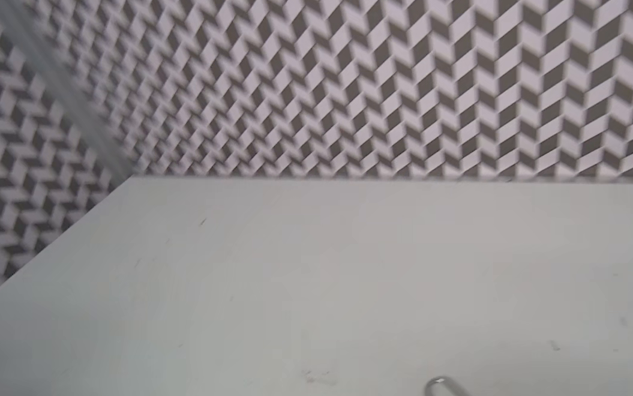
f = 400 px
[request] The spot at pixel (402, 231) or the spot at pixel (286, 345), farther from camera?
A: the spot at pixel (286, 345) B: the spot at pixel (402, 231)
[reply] B
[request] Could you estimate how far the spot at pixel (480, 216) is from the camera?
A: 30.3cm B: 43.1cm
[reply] B
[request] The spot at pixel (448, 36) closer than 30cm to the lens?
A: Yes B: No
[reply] B
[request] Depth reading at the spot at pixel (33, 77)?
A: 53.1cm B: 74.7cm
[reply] B
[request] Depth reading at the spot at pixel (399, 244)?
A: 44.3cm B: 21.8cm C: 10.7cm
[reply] A
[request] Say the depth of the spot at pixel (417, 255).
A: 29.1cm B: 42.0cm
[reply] B
